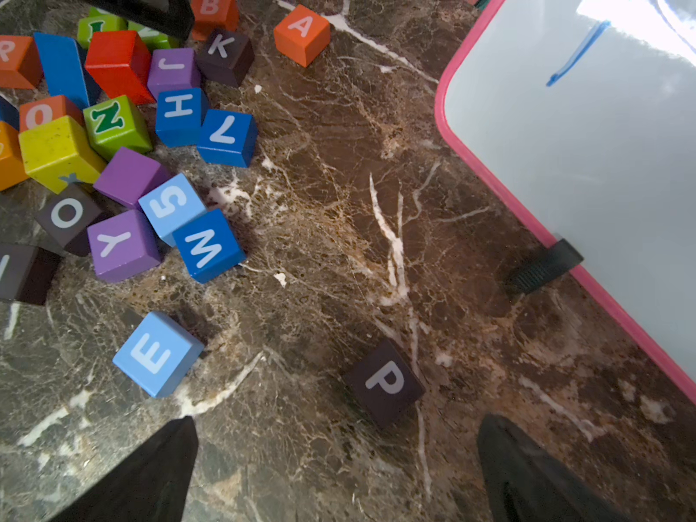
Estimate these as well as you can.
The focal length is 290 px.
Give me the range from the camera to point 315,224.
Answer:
It's about 18.4 centimeters away.
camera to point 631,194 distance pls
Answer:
Roughly 13.6 centimeters from the viewpoint.
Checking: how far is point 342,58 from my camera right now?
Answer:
Around 22.6 centimeters.
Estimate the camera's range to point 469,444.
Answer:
Roughly 15.1 centimeters.
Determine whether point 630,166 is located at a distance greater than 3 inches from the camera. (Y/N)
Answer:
Y
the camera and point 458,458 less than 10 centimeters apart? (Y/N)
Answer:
N
